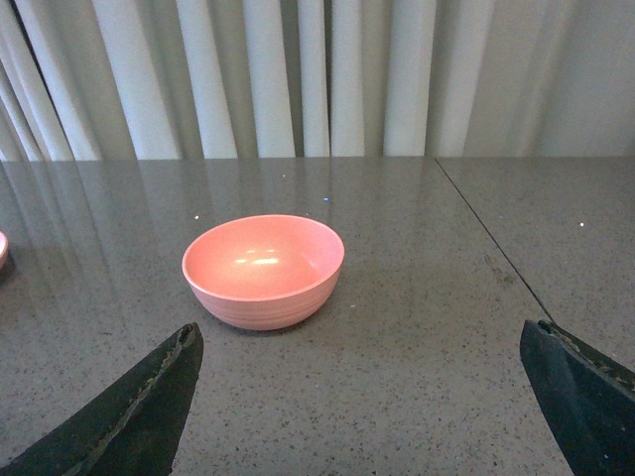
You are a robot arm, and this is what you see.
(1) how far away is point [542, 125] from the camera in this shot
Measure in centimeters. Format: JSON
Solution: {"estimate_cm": 71.3}
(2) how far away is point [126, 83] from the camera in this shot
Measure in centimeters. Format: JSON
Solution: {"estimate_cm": 65.3}
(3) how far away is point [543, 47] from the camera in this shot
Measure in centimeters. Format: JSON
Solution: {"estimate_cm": 64.0}
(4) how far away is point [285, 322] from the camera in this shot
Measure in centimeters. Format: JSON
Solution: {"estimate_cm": 29.7}
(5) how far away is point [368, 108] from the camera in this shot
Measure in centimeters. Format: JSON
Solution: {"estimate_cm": 67.9}
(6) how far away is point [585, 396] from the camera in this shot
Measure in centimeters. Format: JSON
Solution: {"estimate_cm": 7.8}
